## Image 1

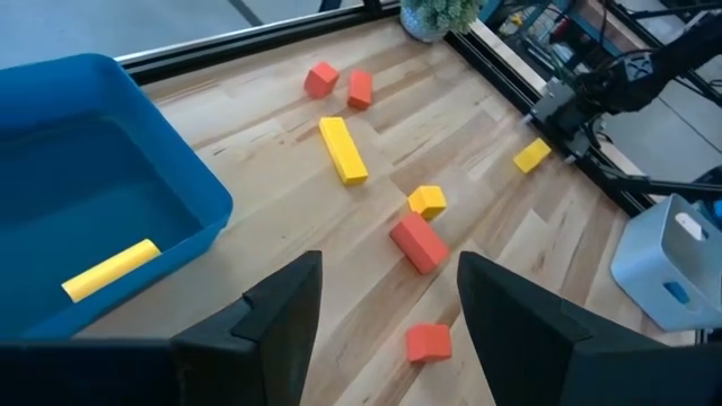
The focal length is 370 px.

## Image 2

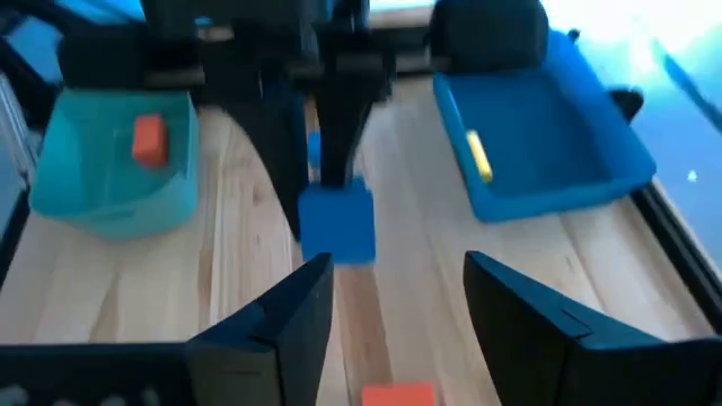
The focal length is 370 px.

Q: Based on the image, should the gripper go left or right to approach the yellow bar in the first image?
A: Left.
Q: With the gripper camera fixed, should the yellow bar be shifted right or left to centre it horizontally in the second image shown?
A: Left.
